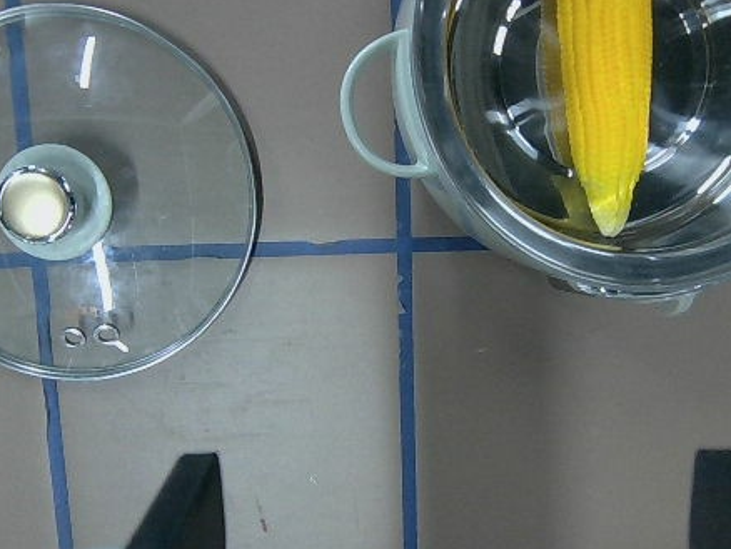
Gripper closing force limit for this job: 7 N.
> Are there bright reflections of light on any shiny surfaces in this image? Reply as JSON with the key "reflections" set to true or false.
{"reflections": true}
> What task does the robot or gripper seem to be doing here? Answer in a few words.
Handling corn and a cooking pot
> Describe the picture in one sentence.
A yellow ear of corn lies in a shiny pot with a pale handle, next to a clear glass lid on a grey-brown surface marked with blue tape, with dark gripper fingers at the bottom edge.
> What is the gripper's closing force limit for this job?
7 N
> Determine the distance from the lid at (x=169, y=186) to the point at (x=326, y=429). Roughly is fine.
0.19 m
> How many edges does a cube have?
12 edges
